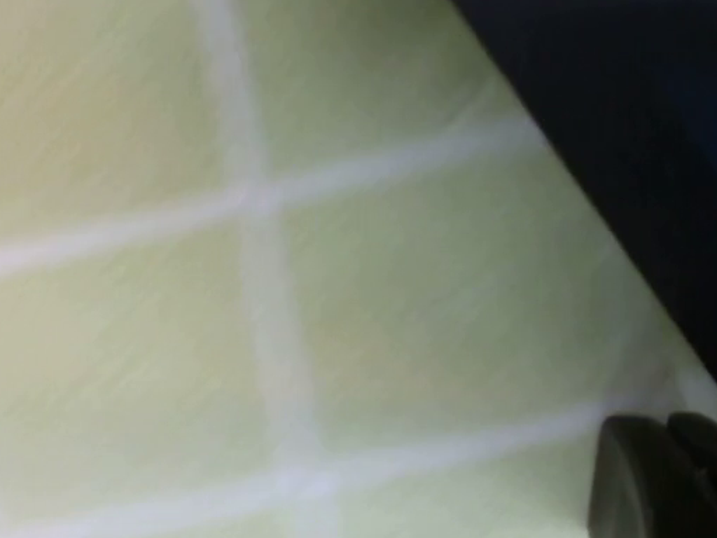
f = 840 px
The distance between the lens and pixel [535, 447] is 0.158 m.
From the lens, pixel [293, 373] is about 0.156 m away.
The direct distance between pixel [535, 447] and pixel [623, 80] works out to 0.067 m.
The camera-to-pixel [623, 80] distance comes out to 0.143 m.
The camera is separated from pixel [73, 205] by 0.153 m.
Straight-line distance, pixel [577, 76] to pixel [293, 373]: 0.072 m.
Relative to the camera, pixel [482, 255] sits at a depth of 0.154 m.
